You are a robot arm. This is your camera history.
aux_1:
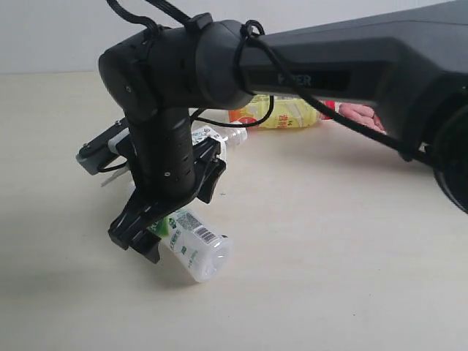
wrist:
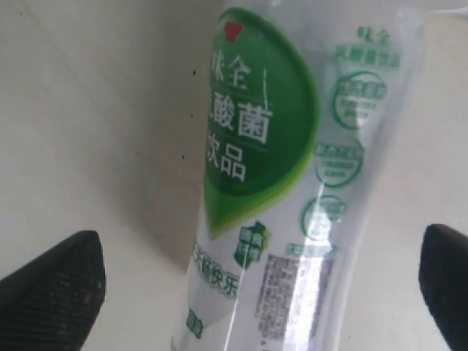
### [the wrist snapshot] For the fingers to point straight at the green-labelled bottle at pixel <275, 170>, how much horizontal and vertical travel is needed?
0.3 centimetres right and 3.0 centimetres up

